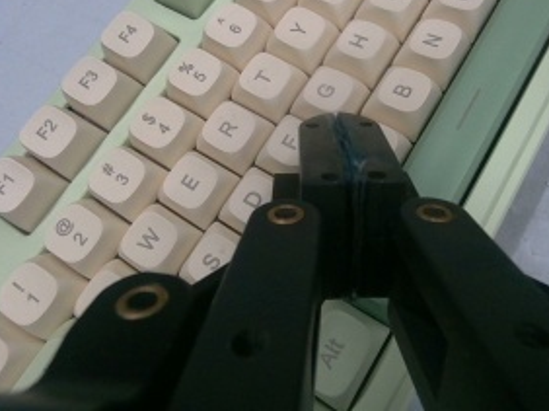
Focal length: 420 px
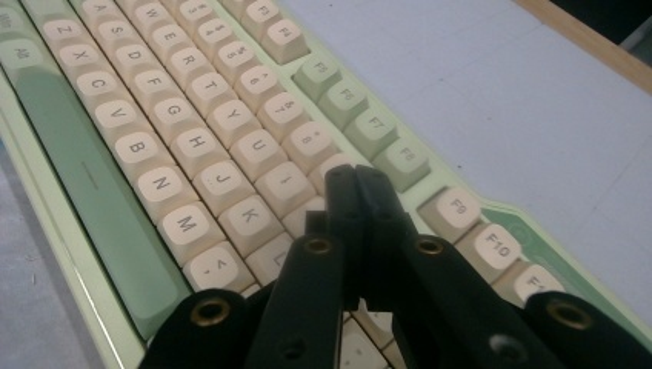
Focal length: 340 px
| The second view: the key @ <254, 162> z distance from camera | 12.9 cm. |
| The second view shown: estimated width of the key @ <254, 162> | 1.7 cm. |
